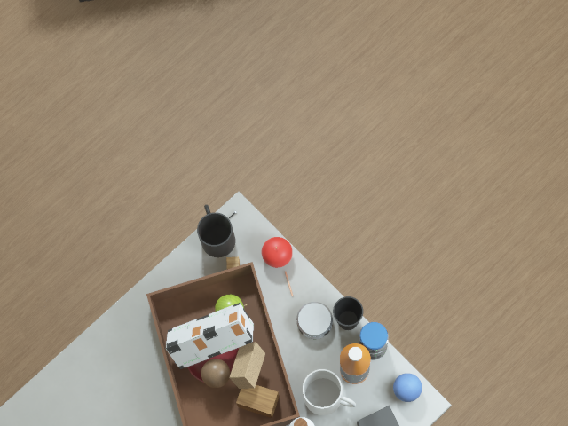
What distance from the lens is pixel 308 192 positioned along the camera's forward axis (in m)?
4.090

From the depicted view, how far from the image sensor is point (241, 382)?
3.036m

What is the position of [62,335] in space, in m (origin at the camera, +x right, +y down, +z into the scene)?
(-0.659, 0.366, 3.991)

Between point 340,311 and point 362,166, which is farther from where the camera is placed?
point 362,166

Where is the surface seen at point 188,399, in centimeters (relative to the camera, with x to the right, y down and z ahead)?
(-22.3, 43.7, 313.3)

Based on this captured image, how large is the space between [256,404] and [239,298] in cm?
25.5

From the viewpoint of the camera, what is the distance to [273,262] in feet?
10.392

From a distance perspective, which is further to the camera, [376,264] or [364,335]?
[376,264]

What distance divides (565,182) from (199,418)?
1.525 metres

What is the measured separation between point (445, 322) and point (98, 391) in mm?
1218

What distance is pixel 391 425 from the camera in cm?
304.5

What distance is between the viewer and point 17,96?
422.3cm

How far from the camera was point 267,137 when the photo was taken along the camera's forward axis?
4.148m

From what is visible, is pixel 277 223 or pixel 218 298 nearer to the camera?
pixel 218 298

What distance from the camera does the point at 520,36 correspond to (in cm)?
421.0

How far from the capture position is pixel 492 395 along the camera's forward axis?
3.886 m

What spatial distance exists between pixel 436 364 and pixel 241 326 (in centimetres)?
107.1
